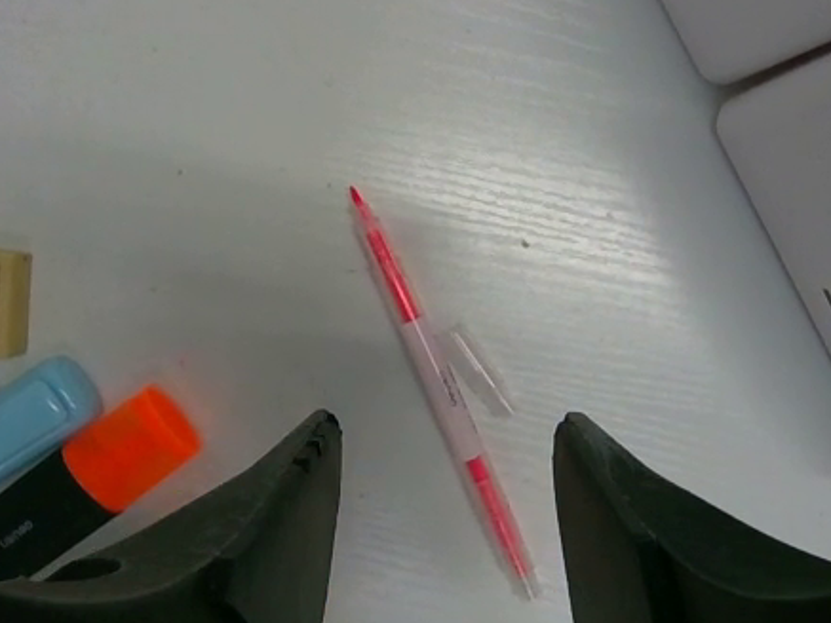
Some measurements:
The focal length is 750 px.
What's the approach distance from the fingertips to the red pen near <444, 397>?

approximately 57 millimeters

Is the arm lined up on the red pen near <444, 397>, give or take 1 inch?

no

